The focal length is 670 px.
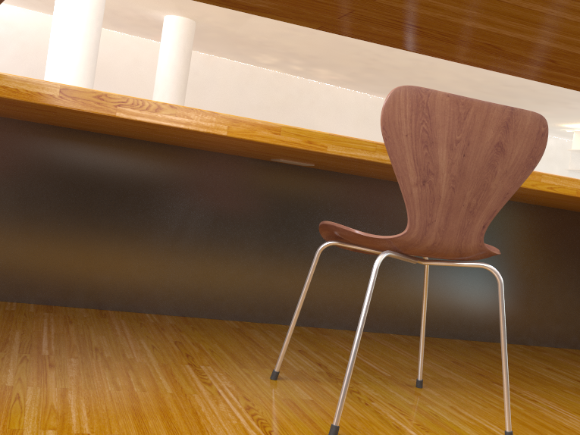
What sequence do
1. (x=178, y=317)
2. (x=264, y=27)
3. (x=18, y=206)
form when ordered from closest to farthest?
(x=18, y=206) → (x=178, y=317) → (x=264, y=27)

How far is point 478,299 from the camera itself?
262cm

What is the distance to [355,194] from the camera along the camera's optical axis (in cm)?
241

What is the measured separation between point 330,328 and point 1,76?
1.48 metres

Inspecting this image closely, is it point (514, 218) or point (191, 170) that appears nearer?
point (191, 170)

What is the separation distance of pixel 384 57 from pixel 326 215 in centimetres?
730

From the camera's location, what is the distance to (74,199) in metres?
2.08

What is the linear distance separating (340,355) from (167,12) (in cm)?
746

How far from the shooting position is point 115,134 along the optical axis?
2.05 meters

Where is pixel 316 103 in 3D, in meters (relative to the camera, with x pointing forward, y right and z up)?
(11.30, 0.44, 1.92)

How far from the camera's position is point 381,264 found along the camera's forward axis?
247 centimetres

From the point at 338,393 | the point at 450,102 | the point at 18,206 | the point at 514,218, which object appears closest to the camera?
the point at 450,102

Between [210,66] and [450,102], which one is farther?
[210,66]

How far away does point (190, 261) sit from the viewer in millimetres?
2223

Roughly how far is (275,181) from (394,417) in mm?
1031

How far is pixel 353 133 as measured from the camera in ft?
38.0

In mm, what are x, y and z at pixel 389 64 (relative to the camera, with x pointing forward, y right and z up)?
(9538, 1403, 2173)

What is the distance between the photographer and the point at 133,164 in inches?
84.0

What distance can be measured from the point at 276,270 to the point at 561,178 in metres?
0.97

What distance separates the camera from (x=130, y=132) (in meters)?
1.83

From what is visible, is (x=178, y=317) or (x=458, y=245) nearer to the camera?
(x=458, y=245)

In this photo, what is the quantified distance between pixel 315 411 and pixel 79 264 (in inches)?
39.7

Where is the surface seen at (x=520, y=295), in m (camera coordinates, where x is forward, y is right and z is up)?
(2.69, 0.91, -0.31)
